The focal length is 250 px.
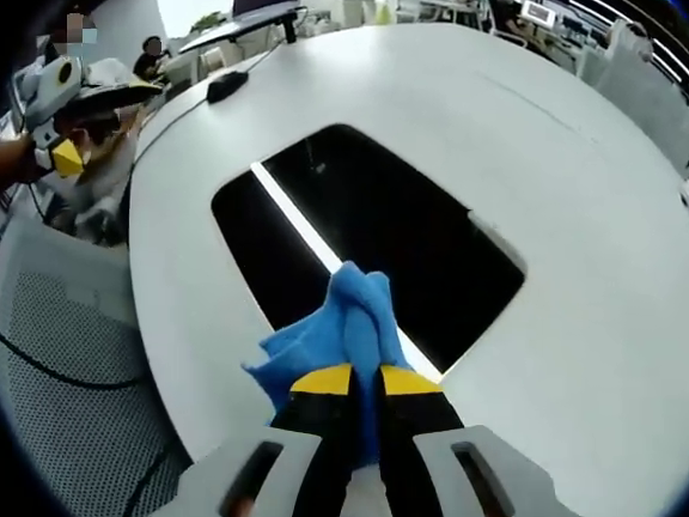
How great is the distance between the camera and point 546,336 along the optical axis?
0.12m

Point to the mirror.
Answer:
[375,230]

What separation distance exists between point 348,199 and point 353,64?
336 mm

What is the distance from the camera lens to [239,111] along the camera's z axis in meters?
0.30

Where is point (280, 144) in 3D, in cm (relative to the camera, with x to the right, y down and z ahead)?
(-6.8, -11.9, 23.9)

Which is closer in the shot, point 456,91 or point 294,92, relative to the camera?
point 456,91

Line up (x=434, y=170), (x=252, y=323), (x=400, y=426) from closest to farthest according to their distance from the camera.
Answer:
(x=400, y=426) → (x=252, y=323) → (x=434, y=170)

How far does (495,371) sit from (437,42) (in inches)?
27.51

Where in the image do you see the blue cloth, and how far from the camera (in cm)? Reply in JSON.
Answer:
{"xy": [337, 334], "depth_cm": 12.2}

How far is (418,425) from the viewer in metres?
0.06

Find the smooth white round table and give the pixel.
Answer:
(603, 318)

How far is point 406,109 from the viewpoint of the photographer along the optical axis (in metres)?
0.25

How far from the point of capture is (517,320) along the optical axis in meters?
0.13

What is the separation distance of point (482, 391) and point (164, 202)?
33.2 centimetres

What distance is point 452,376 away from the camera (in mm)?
124

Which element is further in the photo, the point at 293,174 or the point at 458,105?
the point at 458,105

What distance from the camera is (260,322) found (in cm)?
15.3

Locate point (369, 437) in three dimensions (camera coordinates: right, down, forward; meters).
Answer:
(0.010, 0.083, 0.095)

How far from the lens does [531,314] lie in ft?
0.44

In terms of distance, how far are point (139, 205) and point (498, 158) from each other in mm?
411
